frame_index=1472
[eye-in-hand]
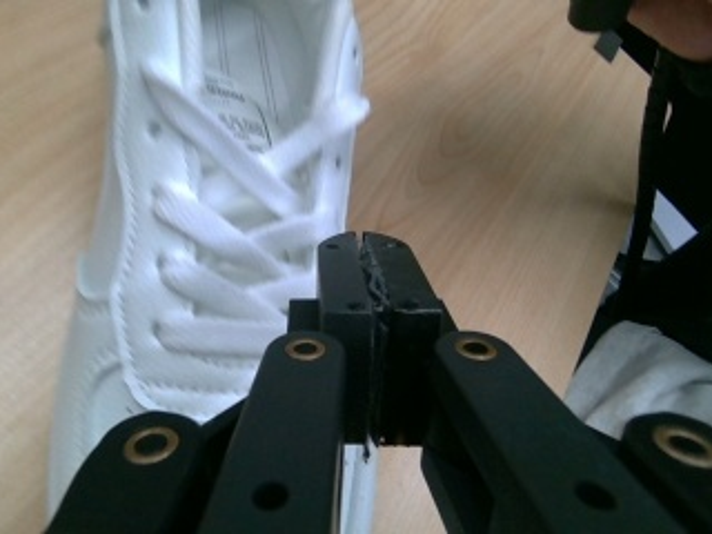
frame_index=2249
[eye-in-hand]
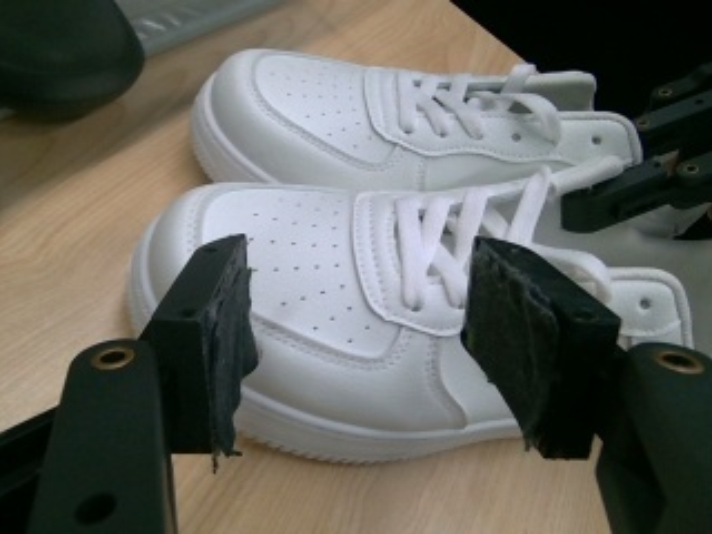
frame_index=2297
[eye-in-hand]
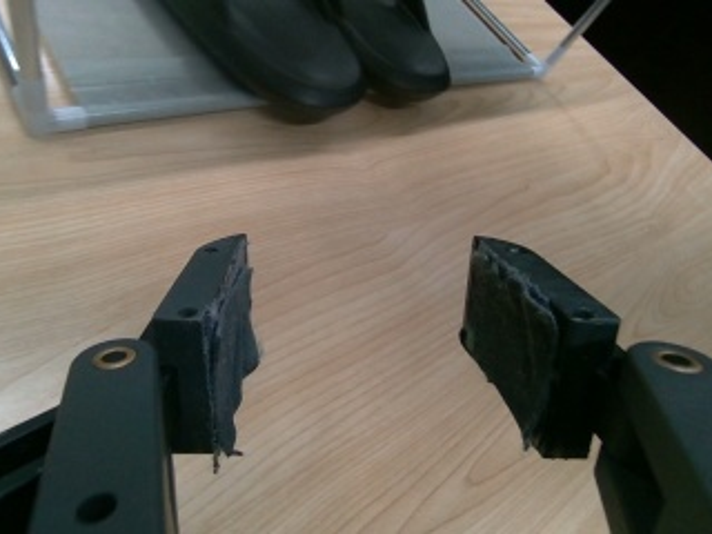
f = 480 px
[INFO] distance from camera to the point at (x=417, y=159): 13.6 inches
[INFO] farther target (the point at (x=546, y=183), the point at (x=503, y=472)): the point at (x=546, y=183)
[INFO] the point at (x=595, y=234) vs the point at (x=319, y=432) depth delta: 7.3 inches
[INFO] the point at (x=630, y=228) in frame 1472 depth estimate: 13.6 inches
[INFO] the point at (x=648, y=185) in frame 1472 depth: 12.7 inches
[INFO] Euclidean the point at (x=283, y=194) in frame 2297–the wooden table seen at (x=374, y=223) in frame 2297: 2.3 inches
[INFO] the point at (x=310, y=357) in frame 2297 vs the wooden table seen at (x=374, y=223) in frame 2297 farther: the wooden table seen at (x=374, y=223) in frame 2297
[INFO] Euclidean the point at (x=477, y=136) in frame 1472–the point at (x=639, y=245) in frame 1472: 5.3 inches
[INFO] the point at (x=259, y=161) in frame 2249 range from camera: 8.6 inches
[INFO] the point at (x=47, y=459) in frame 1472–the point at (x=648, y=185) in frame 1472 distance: 13.9 inches
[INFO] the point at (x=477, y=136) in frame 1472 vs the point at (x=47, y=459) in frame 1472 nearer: the point at (x=47, y=459) in frame 1472
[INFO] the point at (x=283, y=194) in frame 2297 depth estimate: 10.7 inches
